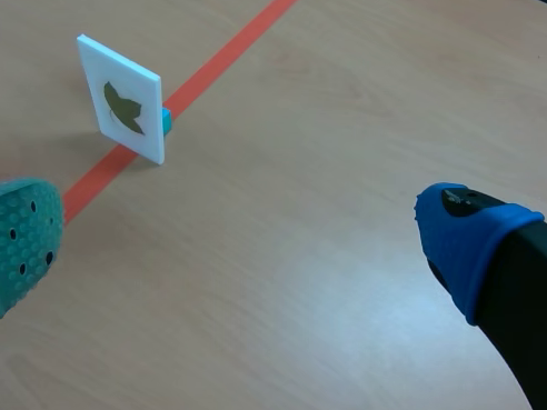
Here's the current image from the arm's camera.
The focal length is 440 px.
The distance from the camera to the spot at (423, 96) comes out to 42.6 centimetres.
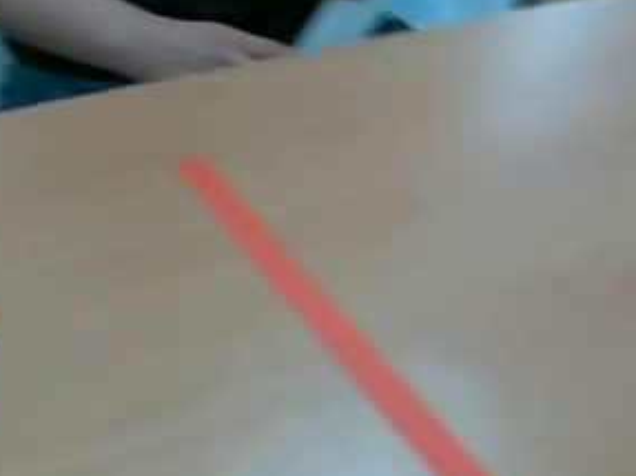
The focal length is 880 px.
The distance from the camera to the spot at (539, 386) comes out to 38.0 centimetres.
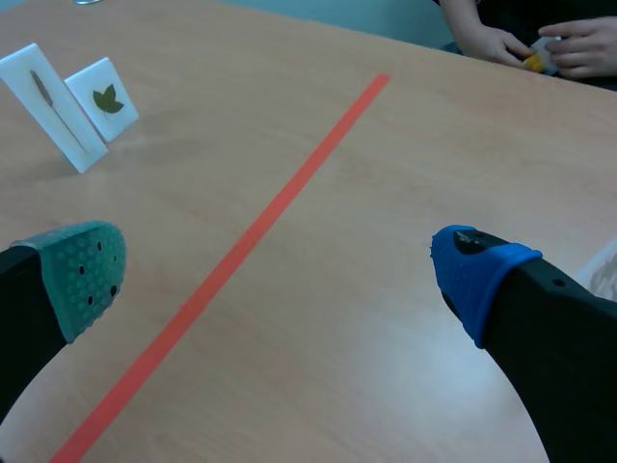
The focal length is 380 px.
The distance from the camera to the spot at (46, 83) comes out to 41.3 centimetres.
